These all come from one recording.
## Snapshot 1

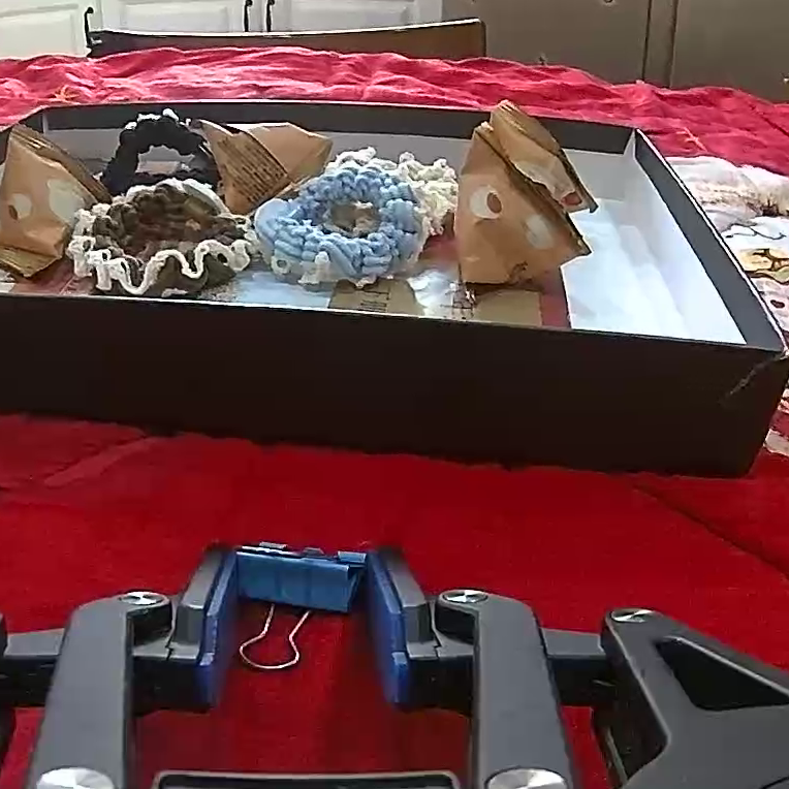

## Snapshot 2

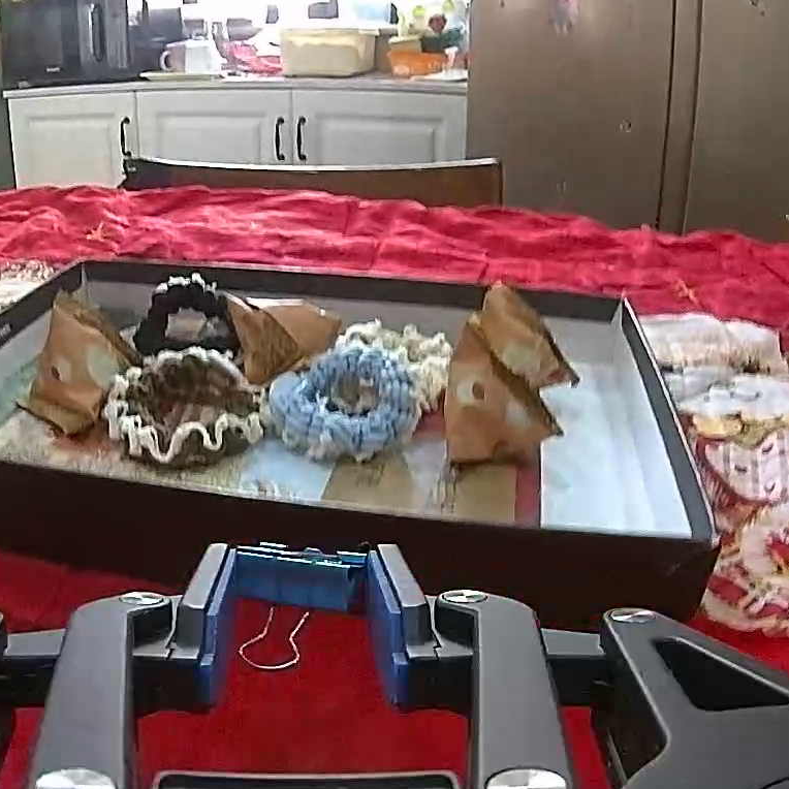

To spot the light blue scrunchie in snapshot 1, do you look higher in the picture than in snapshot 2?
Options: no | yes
yes
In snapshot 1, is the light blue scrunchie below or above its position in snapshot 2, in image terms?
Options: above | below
above
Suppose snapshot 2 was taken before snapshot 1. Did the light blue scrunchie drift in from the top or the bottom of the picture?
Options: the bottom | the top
the bottom
